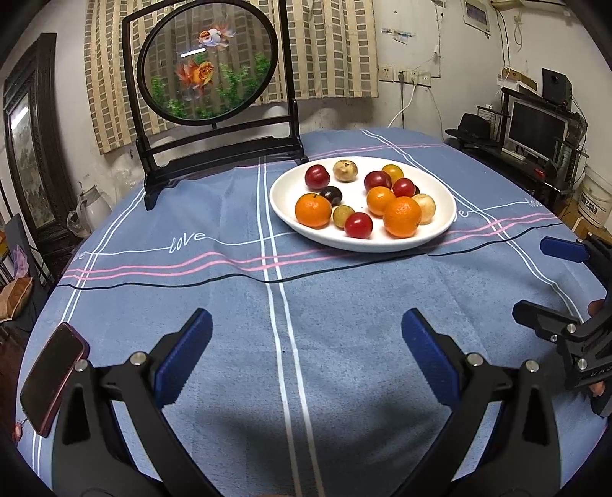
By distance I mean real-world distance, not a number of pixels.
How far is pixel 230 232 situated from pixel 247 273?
0.093 meters

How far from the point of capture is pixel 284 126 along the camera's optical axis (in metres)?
1.059

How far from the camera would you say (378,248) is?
0.726 ft

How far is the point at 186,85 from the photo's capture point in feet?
1.171

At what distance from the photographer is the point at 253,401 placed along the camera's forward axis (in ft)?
0.452

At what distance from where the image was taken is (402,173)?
34.5 cm

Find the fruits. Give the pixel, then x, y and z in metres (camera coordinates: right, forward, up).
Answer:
[371,199], at (0.082, 0.283, 0.054)

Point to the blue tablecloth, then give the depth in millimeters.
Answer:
(344, 344), 171 millimeters

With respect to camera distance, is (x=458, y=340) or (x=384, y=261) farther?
(x=384, y=261)

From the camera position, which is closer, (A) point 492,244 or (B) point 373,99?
(A) point 492,244

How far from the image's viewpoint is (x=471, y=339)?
15.1cm

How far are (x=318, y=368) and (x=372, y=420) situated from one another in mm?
58

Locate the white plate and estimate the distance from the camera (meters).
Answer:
[283,199], 0.321 meters

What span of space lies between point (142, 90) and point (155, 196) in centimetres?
24.4

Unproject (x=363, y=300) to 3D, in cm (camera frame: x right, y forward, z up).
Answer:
(5.2, 20.5, -5.3)

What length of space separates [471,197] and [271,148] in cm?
41.1

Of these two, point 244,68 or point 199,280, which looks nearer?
point 199,280

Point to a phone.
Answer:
[52,377]

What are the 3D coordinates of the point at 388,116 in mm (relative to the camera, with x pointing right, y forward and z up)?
(443, 1075, 677)

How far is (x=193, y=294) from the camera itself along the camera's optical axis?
0.221 meters

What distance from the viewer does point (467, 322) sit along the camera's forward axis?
0.165 m
